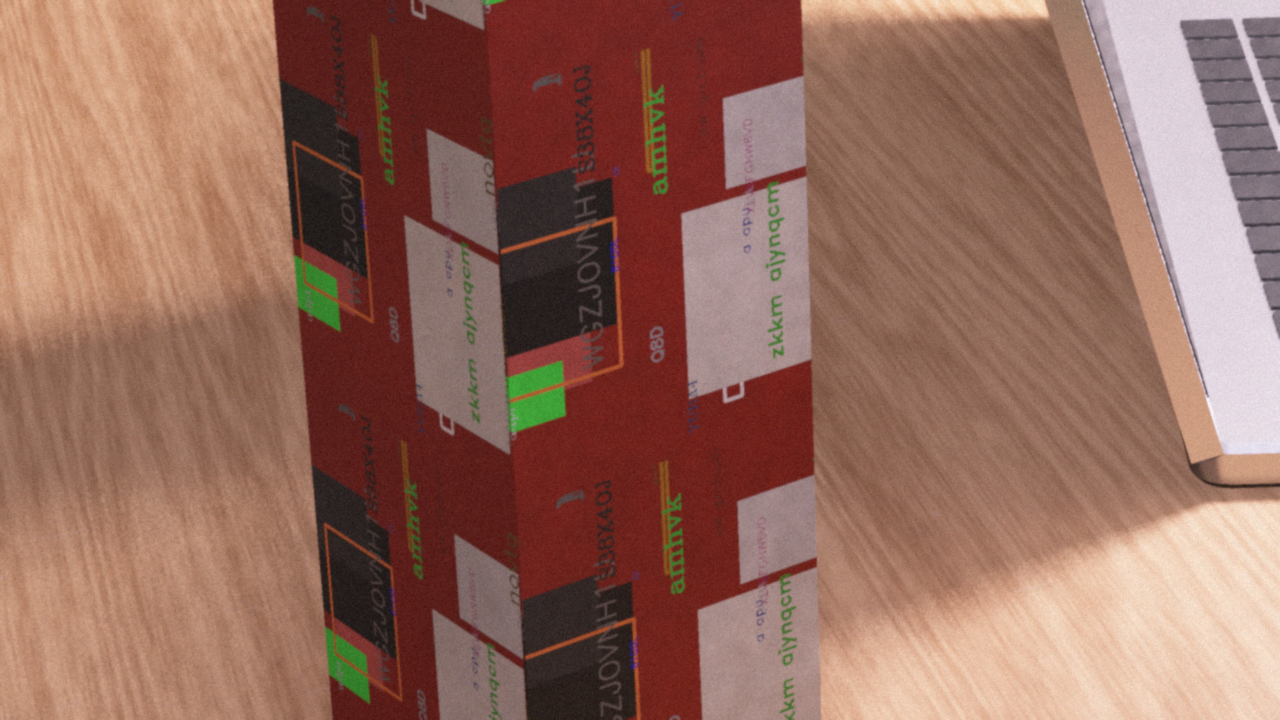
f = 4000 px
1. Depth ordering question: the point at <141, 540> in front of the point at <533, 194> relative to the camera?
no
2. Is the point at <349, 142> farther from the camera than the point at <169, 203>, or is it the other way around? Tell me briefly.
Probably the point at <169, 203>.
3. Quick one: how much further out is the point at <956, 619> than the point at <637, 369> (cm)? Tell me briefly.
18 cm behind.
4. how far away is the point at <357, 109> from the camera in this shot
(in cm) Answer in a sentence.
Its depth is about 73 cm.
5. Kindly provide the distance between the point at <169, 203> and the point at <349, 142>. (in cm) Tell me briefly.
Around 43 cm, point to point.
